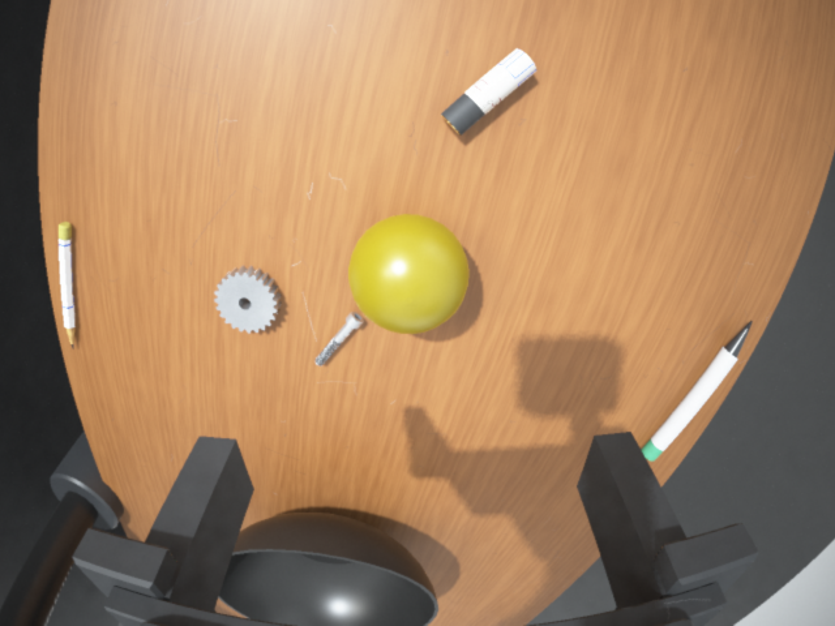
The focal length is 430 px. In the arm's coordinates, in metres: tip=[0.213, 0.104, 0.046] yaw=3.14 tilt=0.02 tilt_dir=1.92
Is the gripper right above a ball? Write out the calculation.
Ball: pixel (409, 274)
Spot straight below the gripper: (412, 313)
Error right in the picture: about -0.001 m
Error up in the picture: about 0.017 m
Picture right, in the arm's axes = (cos(yaw), sin(yaw)) = (cos(3.14), sin(3.14)) = (-1.000, 0.002)
Picture up, in the arm's axes = (-sin(yaw), cos(yaw)) = (-0.002, -1.000)
Move = error right * picture right + error up * picture up = -0.001 * (-1.000, 0.002) + 0.017 * (-0.002, -1.000) = (0.001, -0.017) m
Target = tip + move = (0.213, 0.104) + (0.001, -0.017) = (0.214, 0.087) m
Distance to move = sqrt(0.001^2 + (-0.017)^2) = 0.017 m
Lined up (within 0.02 m)? 0.017 < 0.02, so yes
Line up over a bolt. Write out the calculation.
Bolt: pixel (339, 337)
Spot straight below the gripper: (412, 313)
Error right in the picture: about -0.042 m
Error up in the picture: about -0.040 m
Picture right, in the arm's axes = (cos(yaw), sin(yaw)) = (cos(3.14), sin(3.14)) = (-1.000, 0.002)
Picture up, in the arm's axes = (-sin(yaw), cos(yaw)) = (-0.002, -1.000)
Move = error right * picture right + error up * picture up = -0.042 * (-1.000, 0.002) + (-0.040) * (-0.002, -1.000) = (0.042, 0.040) m
Target = tip + move = (0.213, 0.104) + (0.042, 0.040) = (0.255, 0.144) m
Distance to move = sqrt(0.042^2 + 0.040^2) = 0.058 m
Lined up to begin with (within 0.02 m)? 0.058 >= 0.02, so no
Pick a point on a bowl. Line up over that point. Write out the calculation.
Bowl: pixel (326, 579)
Spot straight below the gripper: (412, 313)
Error right in the picture: about -0.090 m
Error up in the picture: about -0.327 m
Picture right, in the arm's axes = (cos(yaw), sin(yaw)) = (cos(3.14), sin(3.14)) = (-1.000, 0.002)
Picture up, in the arm's axes = (-sin(yaw), cos(yaw)) = (-0.002, -1.000)
Move = error right * picture right + error up * picture up = -0.090 * (-1.000, 0.002) + (-0.327) * (-0.002, -1.000) = (0.091, 0.327) m
Target = tip + move = (0.213, 0.104) + (0.091, 0.327) = (0.304, 0.431) m
Distance to move = sqrt(0.091^2 + 0.327^2) = 0.339 m
Lined up to begin with (within 0.02 m)? 0.339 >= 0.02, so no
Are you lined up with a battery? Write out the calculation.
Battery: pixel (488, 91)
Spot straight below the gripper: (412, 313)
Error right in the picture: about 0.037 m
Error up in the picture: about 0.091 m
Picture right, in the arm's axes = (cos(yaw), sin(yaw)) = (cos(3.14), sin(3.14)) = (-1.000, 0.002)
Picture up, in the arm's axes = (-sin(yaw), cos(yaw)) = (-0.002, -1.000)
Move = error right * picture right + error up * picture up = 0.037 * (-1.000, 0.002) + 0.091 * (-0.002, -1.000) = (-0.037, -0.091) m
Target = tip + move = (0.213, 0.104) + (-0.037, -0.091) = (0.176, 0.013) m
Distance to move = sqrt((-0.037)^2 + (-0.091)^2) = 0.098 m
Lined up (within 0.02 m)? 0.098 >= 0.02, so no
